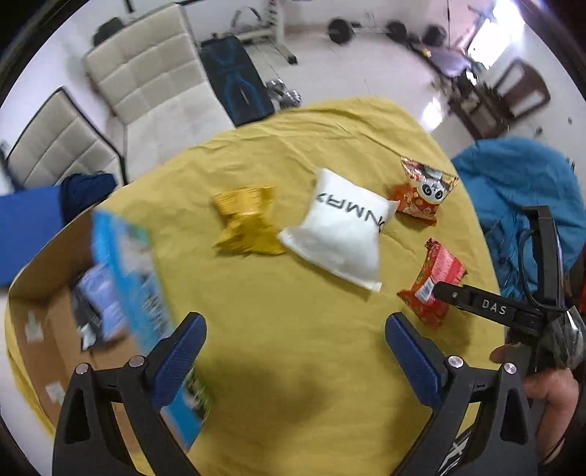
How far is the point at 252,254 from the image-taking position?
0.874ft

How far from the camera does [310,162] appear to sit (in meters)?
0.288

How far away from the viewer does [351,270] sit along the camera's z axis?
240 mm

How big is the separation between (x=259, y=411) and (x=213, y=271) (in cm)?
19.3

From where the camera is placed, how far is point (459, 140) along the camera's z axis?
1257 mm

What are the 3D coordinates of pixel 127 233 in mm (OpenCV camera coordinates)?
(-189, -16, 202)

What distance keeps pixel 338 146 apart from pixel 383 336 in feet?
0.871

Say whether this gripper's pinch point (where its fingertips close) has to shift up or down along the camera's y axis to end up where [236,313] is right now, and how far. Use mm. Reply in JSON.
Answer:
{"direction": "down", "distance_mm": 44}

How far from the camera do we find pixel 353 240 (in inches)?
8.91

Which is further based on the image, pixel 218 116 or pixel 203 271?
pixel 218 116

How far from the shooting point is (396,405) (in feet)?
0.783

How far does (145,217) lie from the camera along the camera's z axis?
0.253m

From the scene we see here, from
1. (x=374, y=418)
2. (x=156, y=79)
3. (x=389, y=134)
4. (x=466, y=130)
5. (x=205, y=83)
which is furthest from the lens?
(x=466, y=130)

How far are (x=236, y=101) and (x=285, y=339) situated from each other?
4.038ft

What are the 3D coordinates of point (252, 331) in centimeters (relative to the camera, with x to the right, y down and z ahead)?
(-5.0, 10.0, 25.1)

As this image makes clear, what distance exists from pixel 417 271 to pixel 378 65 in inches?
77.77

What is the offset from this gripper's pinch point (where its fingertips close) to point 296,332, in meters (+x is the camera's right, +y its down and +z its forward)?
(0.002, 0.065, 0.123)

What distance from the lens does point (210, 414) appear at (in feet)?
0.734

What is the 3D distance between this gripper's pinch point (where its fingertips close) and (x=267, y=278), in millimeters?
136

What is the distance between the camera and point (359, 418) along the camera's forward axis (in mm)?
236

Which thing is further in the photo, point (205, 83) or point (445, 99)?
point (445, 99)

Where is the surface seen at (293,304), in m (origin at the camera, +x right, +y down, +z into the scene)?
(-0.002, 0.066, 0.259)

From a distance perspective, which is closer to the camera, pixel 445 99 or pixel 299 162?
pixel 299 162

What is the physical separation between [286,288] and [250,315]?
54 millimetres

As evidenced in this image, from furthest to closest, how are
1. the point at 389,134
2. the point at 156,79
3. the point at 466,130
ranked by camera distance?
the point at 466,130
the point at 156,79
the point at 389,134

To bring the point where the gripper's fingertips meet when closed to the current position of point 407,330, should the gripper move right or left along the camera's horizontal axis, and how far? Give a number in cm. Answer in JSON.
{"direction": "right", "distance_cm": 5.3}

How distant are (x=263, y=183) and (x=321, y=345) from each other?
0.215m
